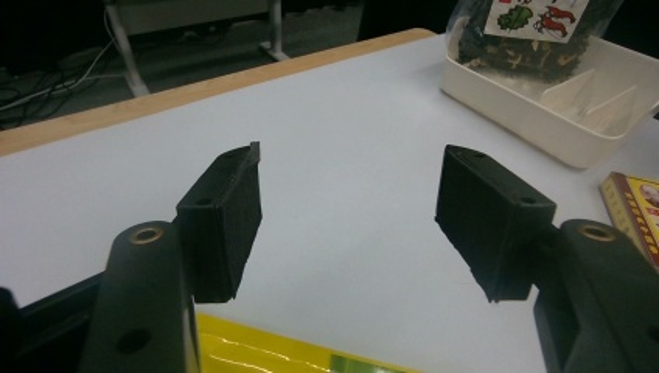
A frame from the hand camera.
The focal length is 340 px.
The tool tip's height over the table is 15.9 centimetres.
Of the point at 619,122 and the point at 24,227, the point at 619,122 is higher.
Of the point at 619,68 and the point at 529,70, the point at 619,68 is higher.
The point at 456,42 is 7.0 centimetres above the table.
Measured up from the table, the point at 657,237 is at 2.3 centimetres.
